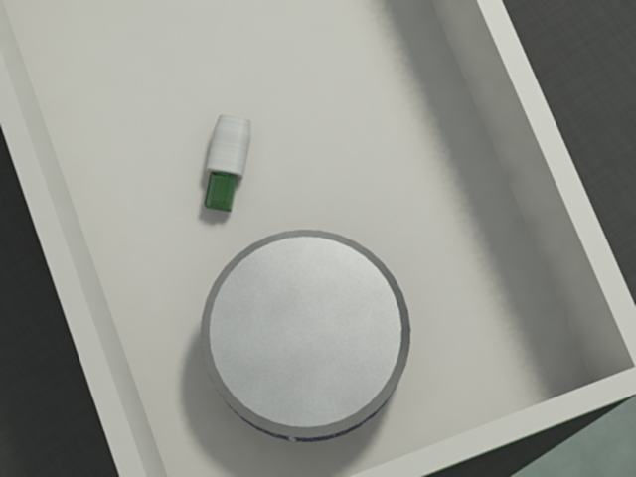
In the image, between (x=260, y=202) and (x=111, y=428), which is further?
(x=260, y=202)

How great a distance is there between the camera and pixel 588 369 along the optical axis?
54.4 centimetres

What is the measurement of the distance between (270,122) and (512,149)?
10.9 cm

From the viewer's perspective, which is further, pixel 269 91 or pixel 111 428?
pixel 269 91

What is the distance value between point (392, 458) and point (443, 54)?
181 mm

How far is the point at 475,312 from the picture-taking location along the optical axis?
21.71 inches

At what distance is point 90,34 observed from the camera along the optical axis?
0.58 meters

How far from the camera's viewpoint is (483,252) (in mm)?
557

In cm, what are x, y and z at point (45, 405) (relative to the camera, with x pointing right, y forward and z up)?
(-11.6, 54.7, -7.1)

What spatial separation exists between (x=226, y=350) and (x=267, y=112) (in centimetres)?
11.7

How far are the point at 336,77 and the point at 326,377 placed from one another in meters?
0.14

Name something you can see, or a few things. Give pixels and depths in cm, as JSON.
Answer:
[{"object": "can", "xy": [305, 335], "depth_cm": 51.4}]

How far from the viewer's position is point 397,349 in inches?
20.20

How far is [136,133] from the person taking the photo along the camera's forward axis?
57.0 centimetres

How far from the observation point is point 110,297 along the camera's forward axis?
554 mm

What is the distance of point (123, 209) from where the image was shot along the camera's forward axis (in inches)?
22.13

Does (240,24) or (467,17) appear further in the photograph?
(240,24)

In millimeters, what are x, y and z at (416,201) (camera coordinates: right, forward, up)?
(43, 562, 16)
